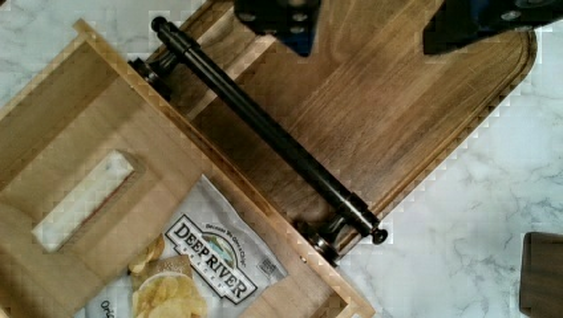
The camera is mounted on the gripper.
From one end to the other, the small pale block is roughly 4.5 in.
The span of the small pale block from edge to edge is 1.2 in.
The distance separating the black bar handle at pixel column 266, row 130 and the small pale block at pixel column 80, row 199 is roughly 7.7 in.
